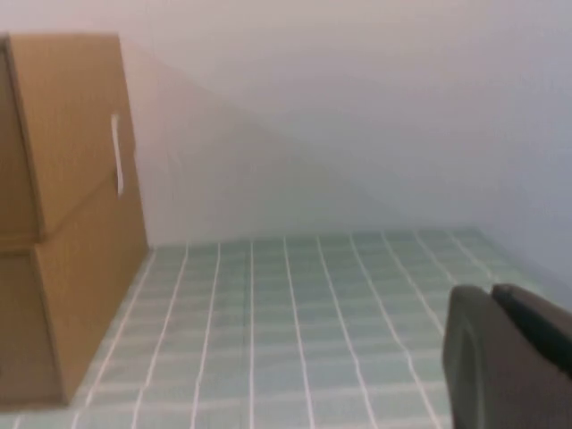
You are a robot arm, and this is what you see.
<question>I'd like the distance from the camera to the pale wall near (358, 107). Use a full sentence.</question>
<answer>Looking through the camera, the pale wall near (358, 107) is about 736 mm away.</answer>
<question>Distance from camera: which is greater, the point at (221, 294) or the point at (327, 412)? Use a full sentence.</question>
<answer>Ranking the point at (221, 294) and the point at (327, 412) by depth, the farther comes out as the point at (221, 294).</answer>
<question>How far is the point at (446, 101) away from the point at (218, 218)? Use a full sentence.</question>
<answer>The 3D distance between the point at (446, 101) and the point at (218, 218) comes to 357 mm.</answer>
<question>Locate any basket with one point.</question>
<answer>I'd need a view that shows the basket, and this one doesn't.</answer>
